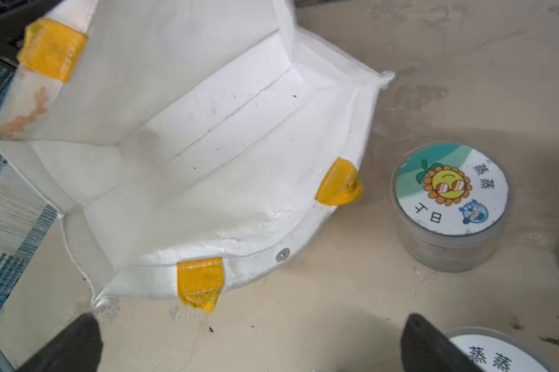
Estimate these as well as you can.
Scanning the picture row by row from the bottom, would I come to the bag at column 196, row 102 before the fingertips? No.
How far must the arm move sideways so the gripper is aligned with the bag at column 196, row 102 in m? It's 0.069 meters to the left.
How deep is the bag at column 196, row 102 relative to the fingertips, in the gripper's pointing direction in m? 0.304 meters in the pointing direction.
